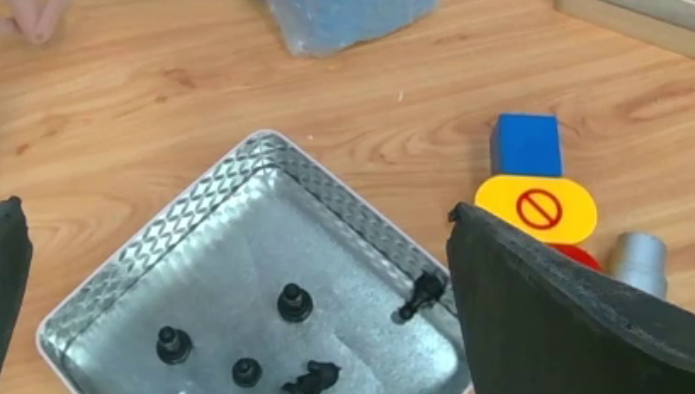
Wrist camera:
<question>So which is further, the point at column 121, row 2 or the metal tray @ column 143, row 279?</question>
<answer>The point at column 121, row 2 is deeper.</answer>
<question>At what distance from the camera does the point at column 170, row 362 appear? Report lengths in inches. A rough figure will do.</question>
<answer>Approximately 16 in.</answer>
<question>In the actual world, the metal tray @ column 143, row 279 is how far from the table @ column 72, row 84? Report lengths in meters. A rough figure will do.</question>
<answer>Somewhere around 0.15 m.</answer>
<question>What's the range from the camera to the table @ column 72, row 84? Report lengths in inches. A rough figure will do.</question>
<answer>It's 19 in away.</answer>
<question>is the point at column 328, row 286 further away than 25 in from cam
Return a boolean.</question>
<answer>false</answer>
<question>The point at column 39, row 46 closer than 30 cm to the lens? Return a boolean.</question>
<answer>false</answer>
